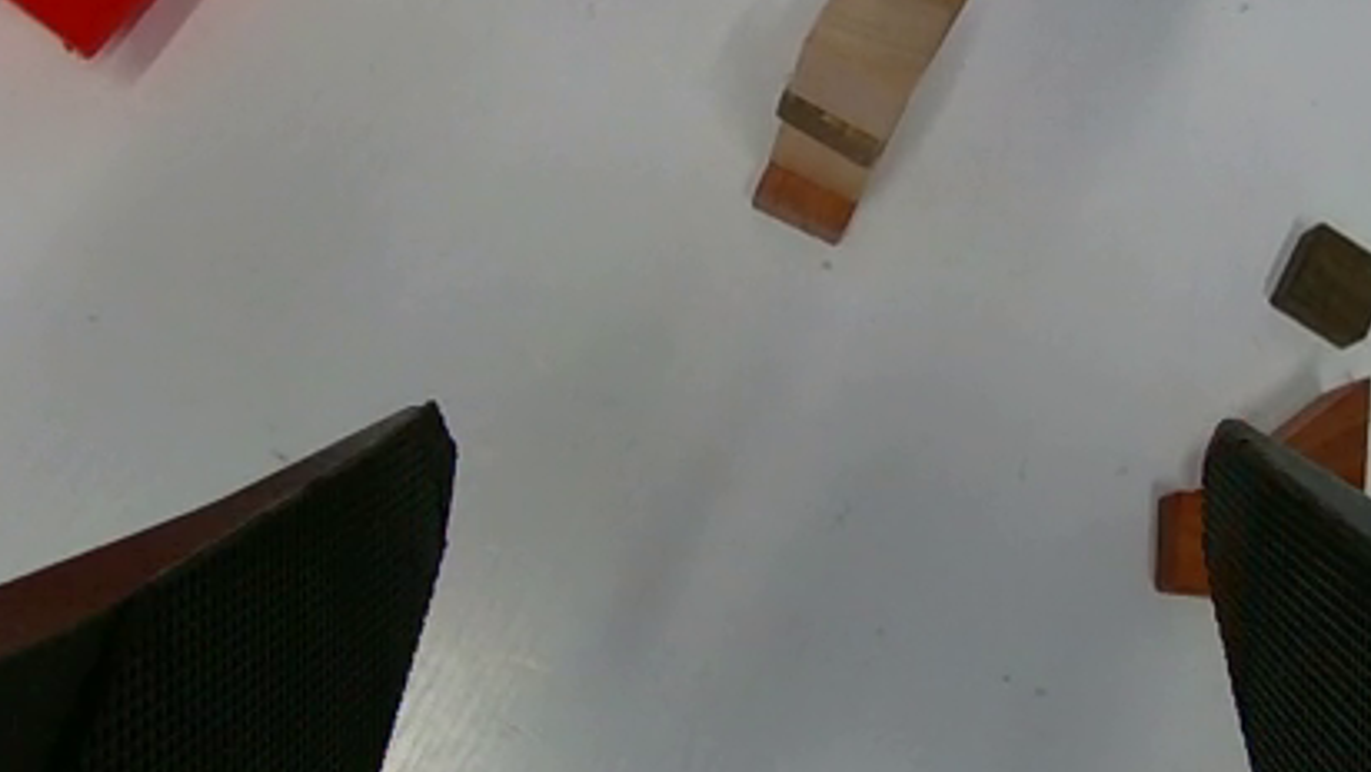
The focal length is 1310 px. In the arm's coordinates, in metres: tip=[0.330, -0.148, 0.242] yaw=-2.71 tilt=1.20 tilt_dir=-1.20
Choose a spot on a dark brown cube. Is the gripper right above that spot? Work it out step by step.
Dark brown cube: pixel (1329, 291)
Going straight down, the gripper lands at: (707, 598)
Offset right in the picture ≈ 0.195 m
Offset up in the picture ≈ 0.103 m
Picture right, in the arm's axes = (cos(yaw), sin(yaw)) = (cos(-2.71), sin(-2.71)) = (-0.908, -0.418)
Picture up, in the arm's axes = (-sin(yaw), cos(yaw)) = (0.418, -0.908)
Move = offset right × picture right + offset up × picture up = 0.195 × (-0.908, -0.418) + 0.103 × (0.418, -0.908) = (-0.134, -0.175) m
Goal = tip + move = (0.330, -0.148) + (-0.134, -0.175) = (0.196, -0.323) m
Length of the move = √((-0.134)² + (-0.175)²) = 0.220 m
Lined up (within 0.02 m)? 0.220 ≥ 0.02, so no
